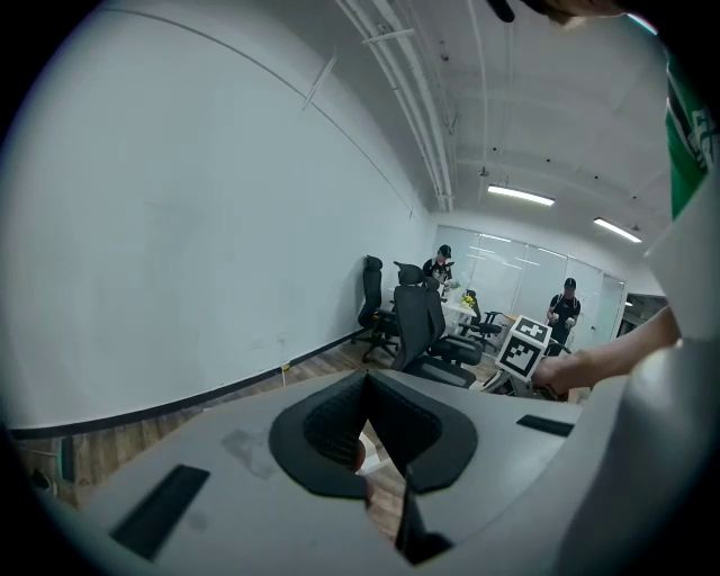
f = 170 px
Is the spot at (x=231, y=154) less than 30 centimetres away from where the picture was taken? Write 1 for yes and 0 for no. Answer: 0
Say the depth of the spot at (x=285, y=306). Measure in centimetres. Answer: 121.9 centimetres
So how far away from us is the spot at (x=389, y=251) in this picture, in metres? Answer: 2.449 metres
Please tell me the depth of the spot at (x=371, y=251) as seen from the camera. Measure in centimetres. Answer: 204.1 centimetres
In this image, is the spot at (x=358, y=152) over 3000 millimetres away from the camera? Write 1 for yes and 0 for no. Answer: 0
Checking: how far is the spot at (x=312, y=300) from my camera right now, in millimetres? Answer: 1442 millimetres
